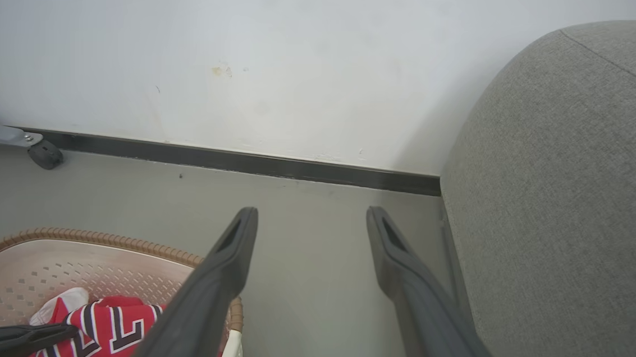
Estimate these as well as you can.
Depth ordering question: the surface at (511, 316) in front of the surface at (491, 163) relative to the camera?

yes

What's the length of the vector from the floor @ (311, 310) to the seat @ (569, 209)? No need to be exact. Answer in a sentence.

In the real scene, the floor @ (311, 310) and the seat @ (569, 209) are separated by 30 centimeters, point to point.

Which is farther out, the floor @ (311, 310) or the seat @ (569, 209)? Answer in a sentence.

Out of the floor @ (311, 310) and the seat @ (569, 209), the one further from the camera is the floor.

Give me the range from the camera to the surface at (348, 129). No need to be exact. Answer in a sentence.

The depth at the surface at (348, 129) is 46 centimeters.

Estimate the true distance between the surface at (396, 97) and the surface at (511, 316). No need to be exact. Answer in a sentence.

The distance from the surface at (396, 97) to the surface at (511, 316) is 31 centimeters.

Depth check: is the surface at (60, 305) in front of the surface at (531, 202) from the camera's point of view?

no

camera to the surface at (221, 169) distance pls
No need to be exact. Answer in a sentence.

The camera is separated from the surface at (221, 169) by 57 centimeters.

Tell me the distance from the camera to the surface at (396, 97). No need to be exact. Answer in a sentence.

From the viewpoint of this photo, the surface at (396, 97) is 41 centimeters away.

